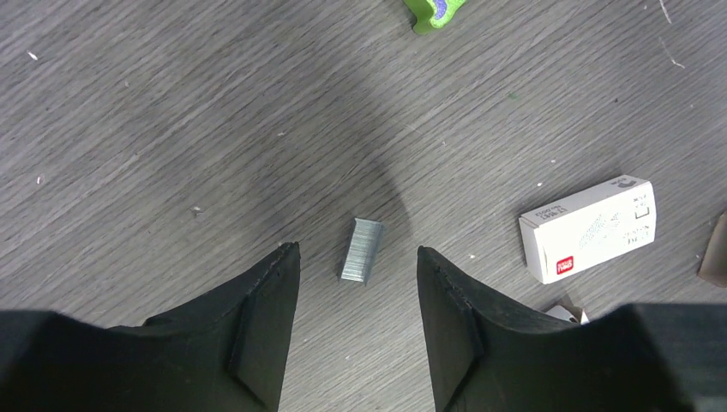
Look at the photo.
the box at 591,227 observed depth (centimeters) ... 15.9
true width of the box at 591,227 (centimeters) ... 3.3
longest extent of the box at 591,227 (centimeters) ... 5.8
